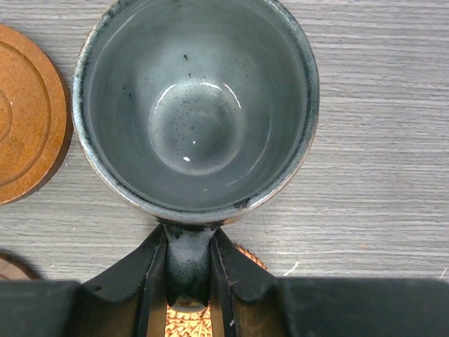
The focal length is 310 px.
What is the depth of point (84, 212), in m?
0.19
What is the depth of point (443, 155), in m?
0.19
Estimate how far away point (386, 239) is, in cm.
19.4
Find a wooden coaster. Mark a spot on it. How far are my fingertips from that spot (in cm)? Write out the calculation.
Where the fingertips would meet: at (188, 230), depth ≈ 14.9 cm
Wooden coaster: at (9, 128), depth ≈ 18.6 cm
Forward = object depth - fingertip depth = 18.6 - 14.9 = 3.7 cm
Right of the fingertips ≈ -10.9 cm
Down from the fingertips ≈ -5.7 cm
Total distance = √(forward² + right² + down²) = √(3.7² + (-10.9)² + (-5.7)²) = 12.8 cm
